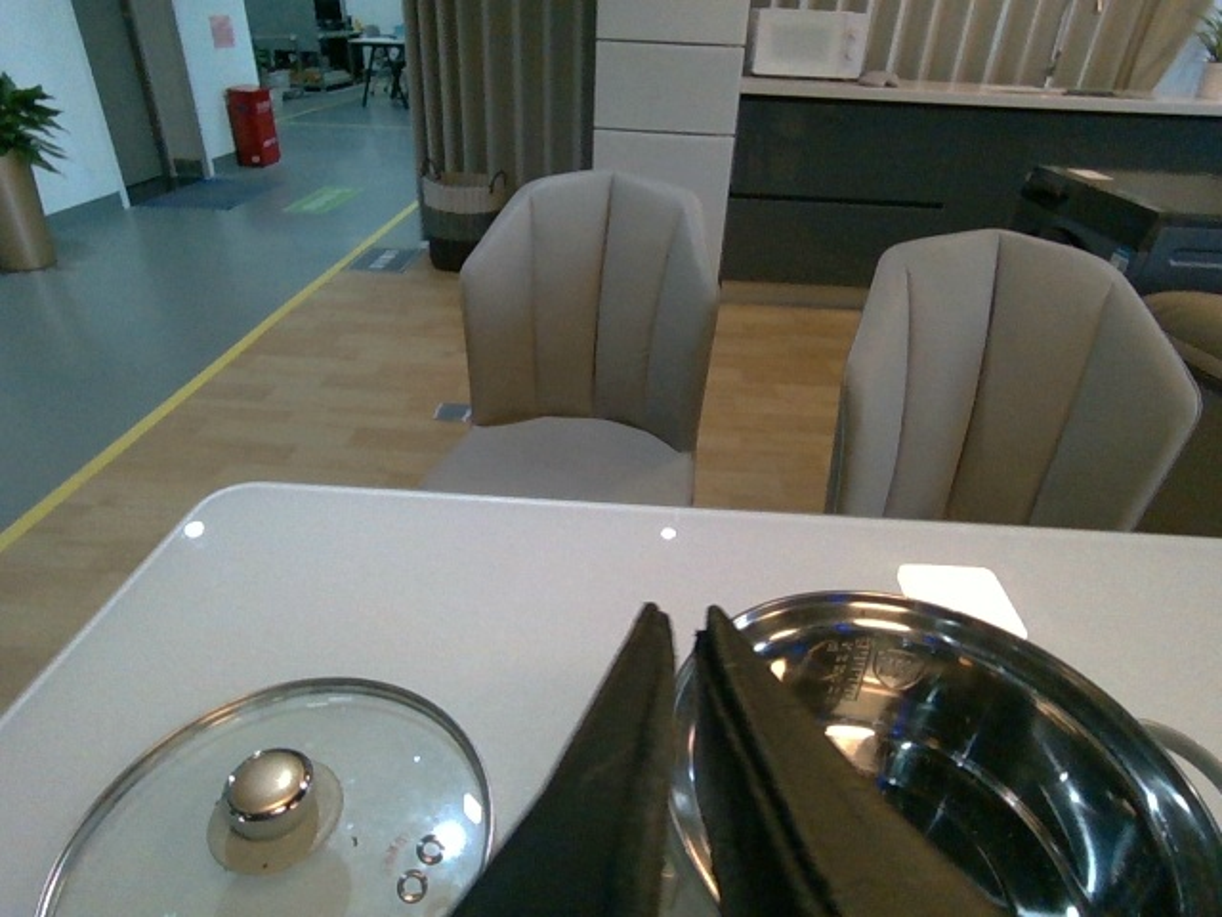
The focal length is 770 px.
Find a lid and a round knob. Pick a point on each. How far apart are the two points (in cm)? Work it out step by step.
Lid: at (329, 797), depth ≈ 43.5 cm
Round knob: at (270, 801), depth ≈ 39.9 cm
Gap in the image plane ≈ 2.3 cm
Depth gap = 43.5 - 39.9 = 3.6 cm
Distance = √(gap in the image plane² + depth gap²) = √(2.3² + 3.6²) = 4.3 cm
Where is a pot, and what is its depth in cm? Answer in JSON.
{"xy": [1020, 768], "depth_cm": 40.0}
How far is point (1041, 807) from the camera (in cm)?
38.9
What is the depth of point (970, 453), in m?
1.197
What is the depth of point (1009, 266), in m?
1.111
